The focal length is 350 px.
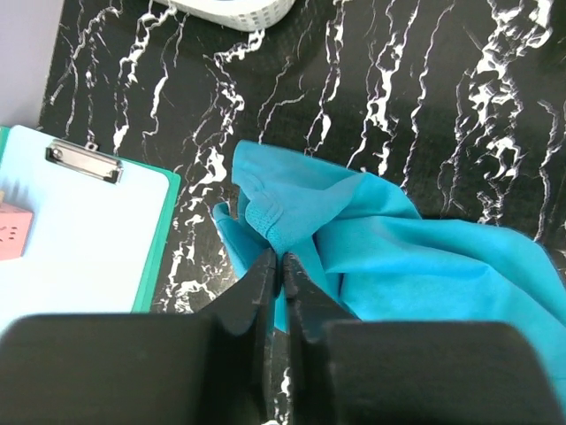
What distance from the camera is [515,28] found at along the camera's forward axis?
13.49 inches

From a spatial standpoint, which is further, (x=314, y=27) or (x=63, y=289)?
(x=63, y=289)

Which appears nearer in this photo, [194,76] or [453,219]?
[453,219]

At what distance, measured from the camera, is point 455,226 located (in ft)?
1.107

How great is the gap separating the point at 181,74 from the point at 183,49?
2.9cm

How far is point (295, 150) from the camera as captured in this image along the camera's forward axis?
37.6 cm

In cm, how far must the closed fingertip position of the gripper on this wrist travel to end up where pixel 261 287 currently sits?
5.0

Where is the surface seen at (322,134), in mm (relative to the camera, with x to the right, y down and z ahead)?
(41, -88, 373)

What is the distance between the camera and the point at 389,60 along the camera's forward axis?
36.1 centimetres

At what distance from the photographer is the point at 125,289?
0.406 metres

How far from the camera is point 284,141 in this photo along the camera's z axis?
37.8cm

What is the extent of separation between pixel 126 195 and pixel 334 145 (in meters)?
0.246

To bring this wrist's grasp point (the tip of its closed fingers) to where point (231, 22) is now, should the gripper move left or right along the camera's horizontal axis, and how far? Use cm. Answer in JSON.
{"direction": "left", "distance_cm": 5.3}

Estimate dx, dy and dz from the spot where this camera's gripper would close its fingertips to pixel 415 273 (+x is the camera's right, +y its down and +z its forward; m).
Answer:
(0.131, 0.037, 0.189)

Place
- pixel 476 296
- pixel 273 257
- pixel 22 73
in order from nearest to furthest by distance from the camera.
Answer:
pixel 273 257 → pixel 476 296 → pixel 22 73

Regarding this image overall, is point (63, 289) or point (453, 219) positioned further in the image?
point (63, 289)

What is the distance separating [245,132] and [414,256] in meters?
0.220

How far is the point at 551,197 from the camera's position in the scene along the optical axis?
342 millimetres

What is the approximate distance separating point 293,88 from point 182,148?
0.142 m

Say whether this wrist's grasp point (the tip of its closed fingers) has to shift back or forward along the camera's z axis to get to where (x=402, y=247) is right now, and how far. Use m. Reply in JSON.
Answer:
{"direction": "forward", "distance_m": 0.182}

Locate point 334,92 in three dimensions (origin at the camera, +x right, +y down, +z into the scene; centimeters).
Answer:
(5.4, -13.2, 36.9)

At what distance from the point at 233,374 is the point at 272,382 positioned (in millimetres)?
47

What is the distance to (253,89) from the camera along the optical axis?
38.2cm

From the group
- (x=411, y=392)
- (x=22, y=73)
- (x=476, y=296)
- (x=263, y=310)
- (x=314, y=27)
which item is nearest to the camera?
(x=411, y=392)

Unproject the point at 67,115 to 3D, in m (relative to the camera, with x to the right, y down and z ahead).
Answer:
(-0.263, -0.122, 0.415)

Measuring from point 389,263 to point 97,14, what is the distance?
1.433ft

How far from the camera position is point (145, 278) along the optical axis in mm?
404
